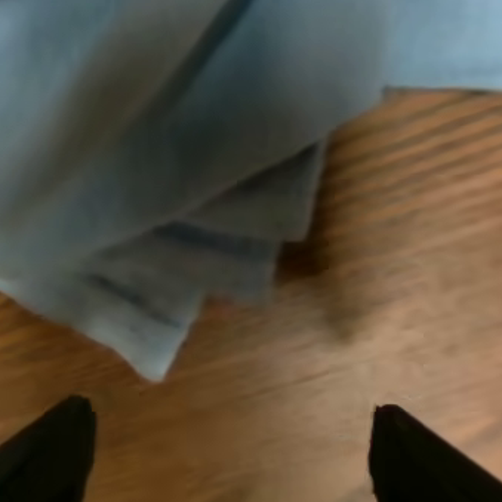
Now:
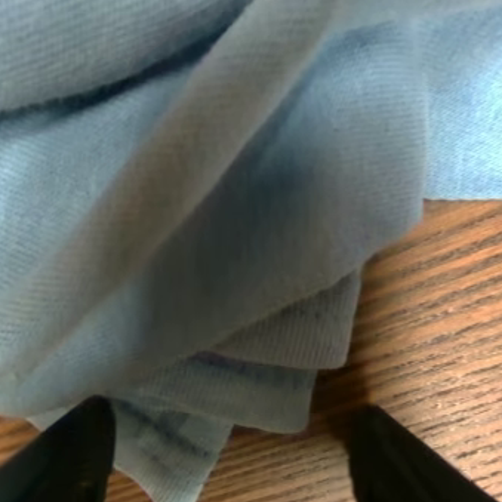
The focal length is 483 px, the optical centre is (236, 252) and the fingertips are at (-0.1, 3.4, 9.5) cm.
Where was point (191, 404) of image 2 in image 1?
[165, 276]
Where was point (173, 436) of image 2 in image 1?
[149, 309]
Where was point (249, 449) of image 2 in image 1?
[217, 322]
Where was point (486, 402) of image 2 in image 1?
[427, 279]
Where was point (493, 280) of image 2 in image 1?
[443, 167]
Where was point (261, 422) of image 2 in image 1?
[229, 295]
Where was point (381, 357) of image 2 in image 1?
[338, 238]
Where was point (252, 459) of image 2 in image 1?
[219, 332]
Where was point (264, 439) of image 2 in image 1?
[231, 312]
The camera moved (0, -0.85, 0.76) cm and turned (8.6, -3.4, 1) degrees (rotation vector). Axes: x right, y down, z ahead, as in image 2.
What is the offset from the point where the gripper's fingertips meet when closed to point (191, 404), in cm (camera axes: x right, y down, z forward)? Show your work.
Same point in image 1: (165, 276)
Lens distortion: small
Without the rotation = (165, 276) rotated by (-8.6, 3.4, -1) degrees = (194, 350)
Disparity in y = 350 − 404 = -54 px
Pixels from centre = 350 − 252 = 98 px
Depth = (focal length × move down − pixels from centre × move ahead) / disparity = (483 × (-0.85) − 98 × 0.76) / (-54) = (-410.55 − 74.48) / (-54) = -485.03 / (-54) = 9.0 cm
Right of the camera = (x − centre x) × depth / focal length = (191 − 236) × 9.0 / 483 = -0.8 cm
Down from the camera = (y − centre y) × depth / focal length = (404 − 252) × 9.0 / 483 = 2.8 cm
Offset = (right, down, depth) − fingertips = (-0.8, 2.8, 9.0) − (-0.1, 3.4, 9.5) = (-0.7, -0.6, -0.5) cm
Between the fingers? yes
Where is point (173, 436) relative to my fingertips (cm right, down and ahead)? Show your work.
Same point in image 1: (149, 309)
Lens distortion: small
Without the rotation = (149, 309) rotated by (-8.6, 3.4, -1) degrees = (178, 385)
Disparity in y = 385 − 436 = -51 px
Pixels from centre = 385 − 252 = 133 px
Depth = (focal length × move down − pixels from centre × move ahead) / disparity = (483 × (-0.85) − 133 × 0.76) / (-51) = (-410.55 − 101.08) / (-51) = -511.63 / (-51) = 10.0 cm
Right of the camera = (x − centre x) × depth / focal length = (173 − 236) × 10.0 / 483 = -1.3 cm
Down from the camera = (y − centre y) × depth / focal length = (436 − 252) × 10.0 / 483 = 3.8 cm
Offset = (right, down, depth) − fingertips = (-1.3, 3.8, 10.0) − (-0.1, 3.4, 9.5) = (-1.2, 0.4, 0.5) cm
Between the fingers? yes
